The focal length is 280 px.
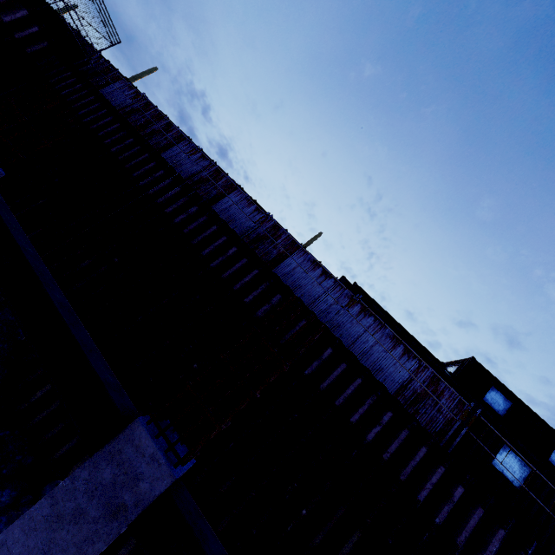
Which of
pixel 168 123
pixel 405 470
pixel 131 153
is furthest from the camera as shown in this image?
pixel 168 123

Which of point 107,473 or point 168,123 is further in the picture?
point 168,123

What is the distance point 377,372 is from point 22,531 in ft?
29.9

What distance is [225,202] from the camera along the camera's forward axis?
39.5ft

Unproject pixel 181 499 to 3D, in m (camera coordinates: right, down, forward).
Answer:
(-0.84, 1.94, 2.42)

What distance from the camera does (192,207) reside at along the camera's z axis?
8984 millimetres

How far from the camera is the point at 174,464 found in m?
2.38

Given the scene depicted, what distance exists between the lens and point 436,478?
20.3 feet

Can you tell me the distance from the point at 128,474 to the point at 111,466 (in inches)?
6.5

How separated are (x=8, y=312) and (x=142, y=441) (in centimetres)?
799

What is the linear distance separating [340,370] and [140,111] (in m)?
15.6

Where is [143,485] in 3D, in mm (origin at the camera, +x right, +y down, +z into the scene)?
(-1090, 1690, 2258)

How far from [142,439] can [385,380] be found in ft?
28.4

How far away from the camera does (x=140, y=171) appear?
9500 mm

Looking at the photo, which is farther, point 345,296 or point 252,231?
point 252,231

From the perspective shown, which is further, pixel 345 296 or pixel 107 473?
pixel 345 296

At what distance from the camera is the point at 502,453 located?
8523 mm

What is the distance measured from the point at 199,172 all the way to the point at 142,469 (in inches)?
490

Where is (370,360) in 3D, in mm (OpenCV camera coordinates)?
(3205, 2847, 9539)

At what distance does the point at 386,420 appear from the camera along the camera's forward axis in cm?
662

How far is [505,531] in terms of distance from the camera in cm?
583

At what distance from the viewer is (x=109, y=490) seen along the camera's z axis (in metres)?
2.24

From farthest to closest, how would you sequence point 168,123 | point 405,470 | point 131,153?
point 168,123, point 131,153, point 405,470
